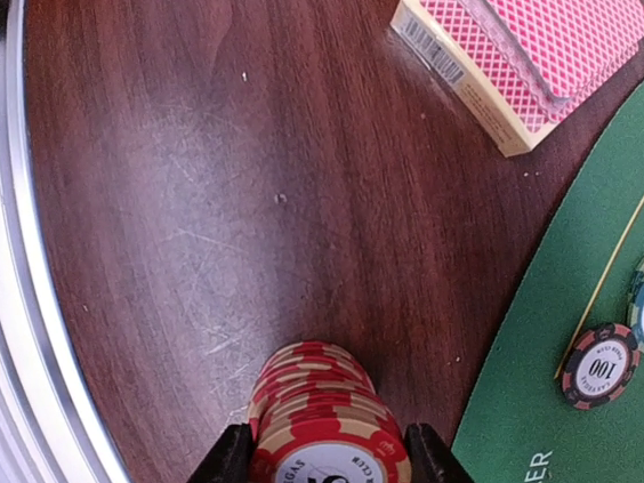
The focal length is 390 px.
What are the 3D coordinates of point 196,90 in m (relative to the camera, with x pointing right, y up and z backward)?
(-0.045, 0.054, -0.127)

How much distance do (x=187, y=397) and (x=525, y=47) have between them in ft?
0.54

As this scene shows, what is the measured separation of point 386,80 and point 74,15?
135 mm

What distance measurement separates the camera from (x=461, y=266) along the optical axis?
5.18 inches

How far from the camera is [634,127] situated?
0.410ft

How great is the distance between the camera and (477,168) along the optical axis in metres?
0.13

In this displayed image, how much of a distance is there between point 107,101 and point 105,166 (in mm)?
26

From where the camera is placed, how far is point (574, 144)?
0.13 metres

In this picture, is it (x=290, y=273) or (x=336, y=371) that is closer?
(x=336, y=371)

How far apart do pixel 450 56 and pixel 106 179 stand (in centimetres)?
12.8

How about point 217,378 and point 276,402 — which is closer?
point 276,402

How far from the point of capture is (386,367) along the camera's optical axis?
0.13 metres

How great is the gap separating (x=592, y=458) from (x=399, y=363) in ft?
0.40

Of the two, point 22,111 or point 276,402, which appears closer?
point 276,402

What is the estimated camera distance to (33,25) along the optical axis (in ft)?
0.40

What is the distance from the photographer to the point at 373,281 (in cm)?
13.2

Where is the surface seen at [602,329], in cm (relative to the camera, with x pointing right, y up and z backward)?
(11.2, -3.5, -12.4)

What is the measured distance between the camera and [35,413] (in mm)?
135

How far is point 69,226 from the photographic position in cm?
13.0

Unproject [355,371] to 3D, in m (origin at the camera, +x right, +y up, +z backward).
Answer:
(0.010, -0.040, -0.115)

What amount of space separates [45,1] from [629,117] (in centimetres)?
26.6
